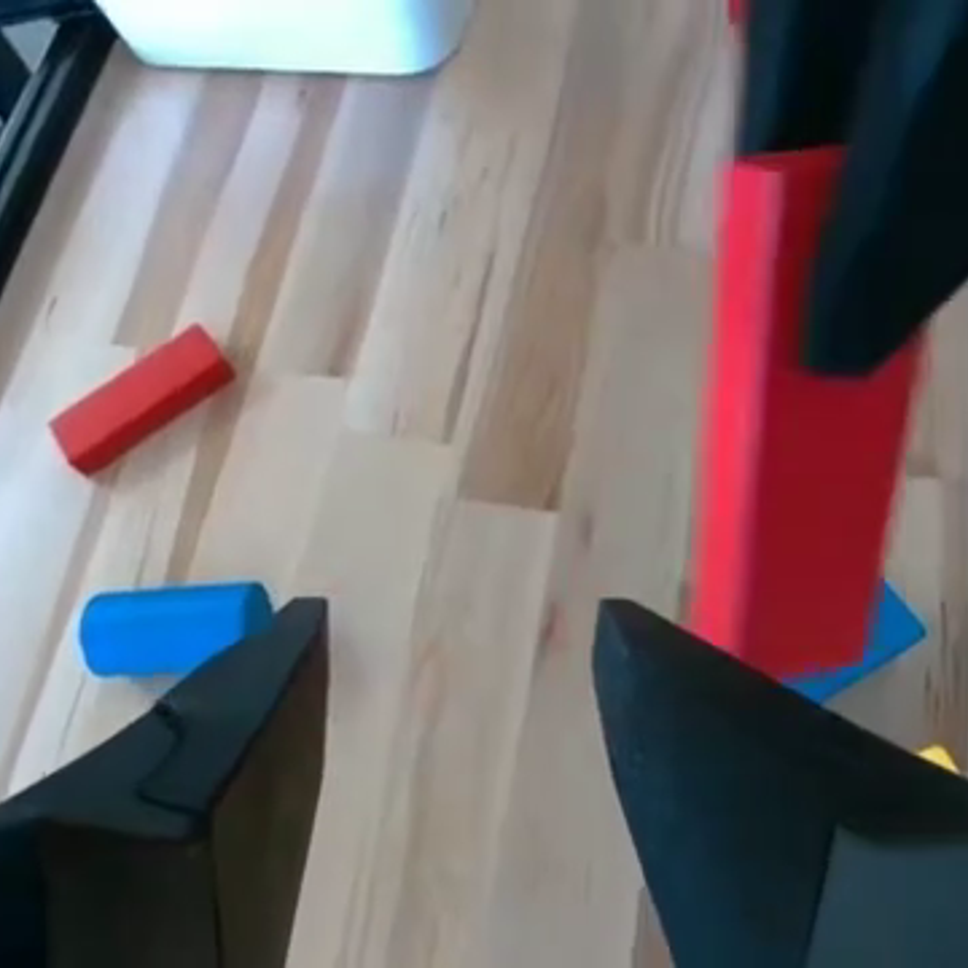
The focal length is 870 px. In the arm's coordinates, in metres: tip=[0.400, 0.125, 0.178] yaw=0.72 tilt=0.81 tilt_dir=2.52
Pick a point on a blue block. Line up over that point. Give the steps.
Blue block: at (154, 630)
Spot straight below the gripper: (568, 797)
Offset right in the picture ≈ -0.134 m
Offset up in the picture ≈ 0.054 m
Picture right, in the arm's axes = (cos(yaw), sin(yaw)) = (cos(0.72), sin(0.72)) = (0.752, 0.659)
Picture up, in the arm's axes = (-sin(yaw), cos(yaw)) = (-0.659, 0.752)
Move = offset right · picture right + offset up · picture up = -0.134 · (0.752, 0.659) + 0.054 · (-0.659, 0.752) = (-0.136, -0.048) m
New position = tip + move = (0.400, 0.125) + (-0.136, -0.048) = (0.264, 0.077) m
Length of the move = √((-0.136)² + (-0.048)²) = 0.144 m
Lined up already (within 0.02 m)? 0.144 ≥ 0.02, so no
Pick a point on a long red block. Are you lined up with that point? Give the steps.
Long red block: at (184, 372)
Spot straight below the gripper: (568, 797)
Offset right in the picture ≈ -0.139 m
Offset up in the picture ≈ 0.163 m
Picture right, in the arm's axes = (cos(yaw), sin(yaw)) = (cos(0.72), sin(0.72)) = (0.752, 0.659)
Picture up, in the arm's axes = (-sin(yaw), cos(yaw)) = (-0.659, 0.752)
Move = offset right · picture right + offset up · picture up = -0.139 · (0.752, 0.659) + 0.163 · (-0.659, 0.752) = (-0.212, 0.031) m
New position = tip + move = (0.400, 0.125) + (-0.212, 0.031) = (0.188, 0.156) m
Length of the move = √((-0.212)² + 0.031²) = 0.214 m
Lined up (within 0.02 m)? 0.214 ≥ 0.02, so no
